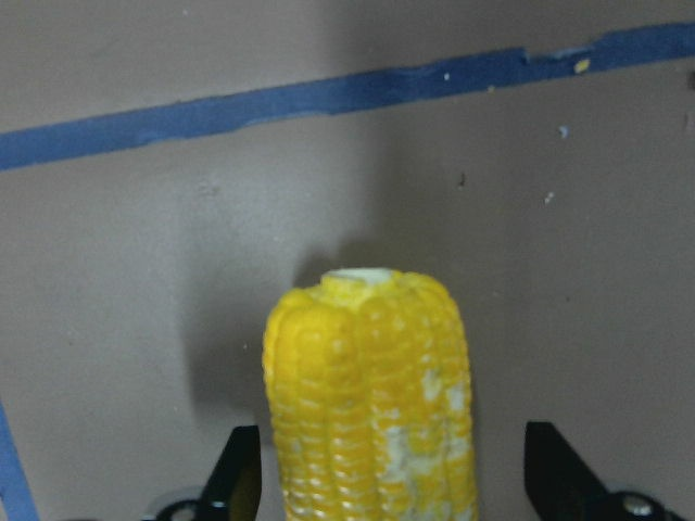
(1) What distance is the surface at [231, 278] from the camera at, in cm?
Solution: 14.9 centimetres or so.
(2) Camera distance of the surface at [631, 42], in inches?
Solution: The depth is 5.5 inches.
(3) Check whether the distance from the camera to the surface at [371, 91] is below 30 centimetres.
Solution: yes
